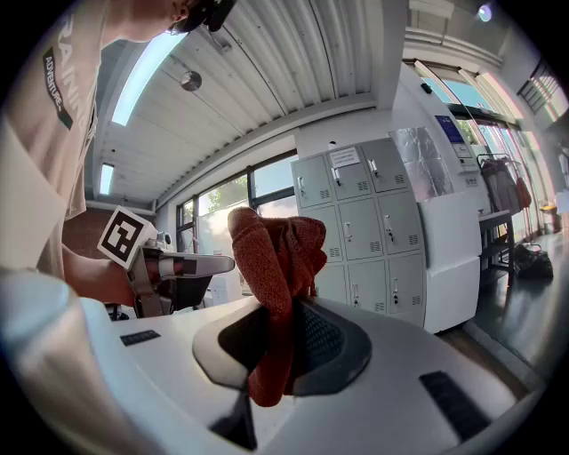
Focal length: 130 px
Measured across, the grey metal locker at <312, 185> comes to twenty-seven centimetres.
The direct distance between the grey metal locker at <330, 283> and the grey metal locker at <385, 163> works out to one hundred two centimetres.
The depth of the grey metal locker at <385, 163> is eighty-four centimetres.
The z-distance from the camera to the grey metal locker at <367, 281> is eighty-four centimetres.
